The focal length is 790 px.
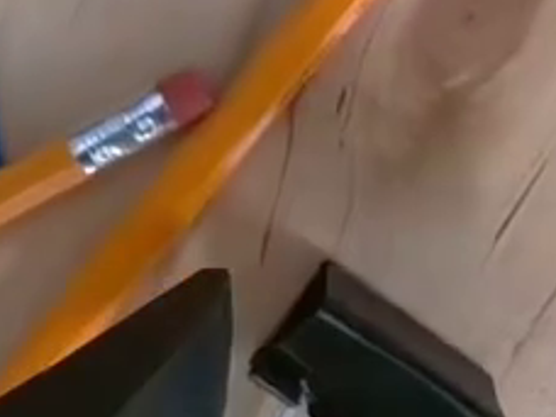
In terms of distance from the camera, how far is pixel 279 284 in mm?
117

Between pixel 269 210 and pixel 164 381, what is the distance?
0.041 meters

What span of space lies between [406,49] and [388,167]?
1.7 centimetres

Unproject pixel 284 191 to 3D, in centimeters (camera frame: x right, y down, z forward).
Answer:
(0.1, -0.3, 11.4)

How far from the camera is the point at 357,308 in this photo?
112 mm

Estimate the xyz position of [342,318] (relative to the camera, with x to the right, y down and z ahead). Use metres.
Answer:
(0.009, 0.015, 0.110)

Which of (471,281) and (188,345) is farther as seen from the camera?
(471,281)

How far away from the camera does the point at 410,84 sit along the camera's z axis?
112 millimetres

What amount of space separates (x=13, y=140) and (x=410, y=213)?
57mm

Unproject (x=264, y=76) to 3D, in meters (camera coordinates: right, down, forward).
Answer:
(-0.002, -0.018, 0.108)

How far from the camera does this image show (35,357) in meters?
0.115

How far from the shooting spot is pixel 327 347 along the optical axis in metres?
0.112

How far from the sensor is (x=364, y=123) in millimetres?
113

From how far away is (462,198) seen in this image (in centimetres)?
11.6

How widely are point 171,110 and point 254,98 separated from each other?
11 millimetres

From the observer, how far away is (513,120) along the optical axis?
0.372 ft

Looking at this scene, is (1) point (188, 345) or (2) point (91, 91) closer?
(1) point (188, 345)

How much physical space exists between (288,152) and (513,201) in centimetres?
3.4

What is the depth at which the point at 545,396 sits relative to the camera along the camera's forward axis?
0.122 metres
